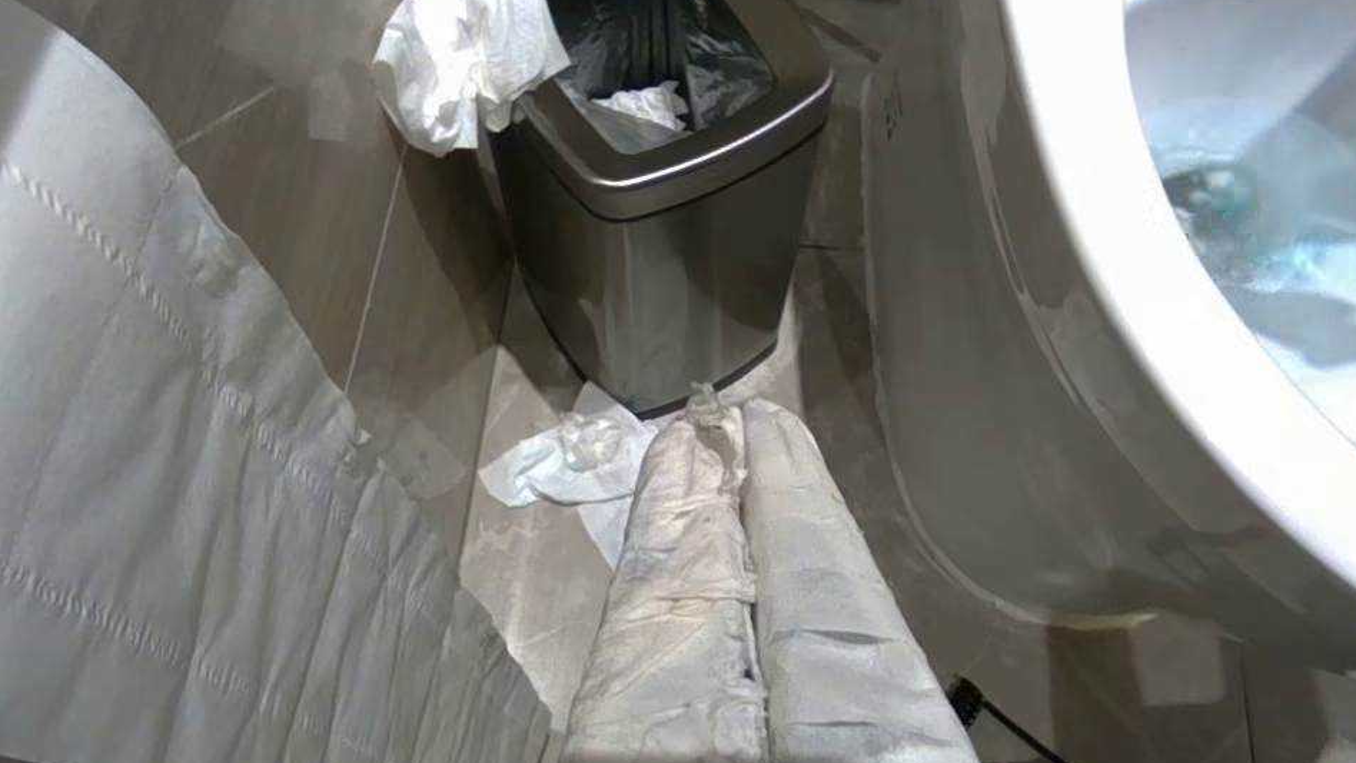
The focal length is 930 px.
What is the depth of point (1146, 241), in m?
0.36
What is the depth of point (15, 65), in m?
0.14
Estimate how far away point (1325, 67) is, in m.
0.54
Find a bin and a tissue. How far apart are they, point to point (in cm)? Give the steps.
Bin: pixel (655, 214), depth ≈ 55.1 cm
Tissue: pixel (471, 49), depth ≈ 54.7 cm
Gap in the image plane ≈ 14.6 cm
Depth gap = 55.1 - 54.7 = 0.4 cm
Straight-line distance = √(gap in the image plane² + depth gap²) = √(14.6² + 0.4²) = 14.6 cm
